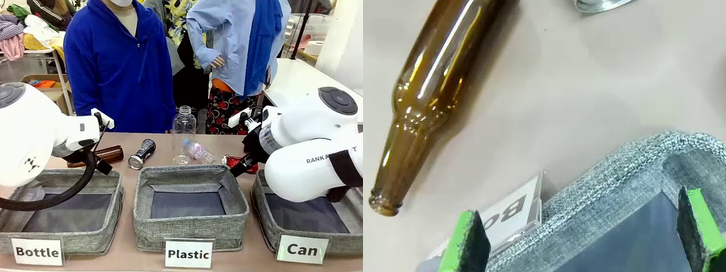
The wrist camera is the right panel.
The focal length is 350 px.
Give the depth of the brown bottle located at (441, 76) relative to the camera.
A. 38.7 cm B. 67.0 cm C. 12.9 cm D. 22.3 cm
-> D
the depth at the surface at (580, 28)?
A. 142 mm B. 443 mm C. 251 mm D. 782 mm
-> C
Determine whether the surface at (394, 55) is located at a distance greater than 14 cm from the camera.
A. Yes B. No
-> A
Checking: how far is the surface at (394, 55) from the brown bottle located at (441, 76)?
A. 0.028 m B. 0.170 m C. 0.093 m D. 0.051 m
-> C
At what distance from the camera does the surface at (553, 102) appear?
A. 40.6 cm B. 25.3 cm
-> B
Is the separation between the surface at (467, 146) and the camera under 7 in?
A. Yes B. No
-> B
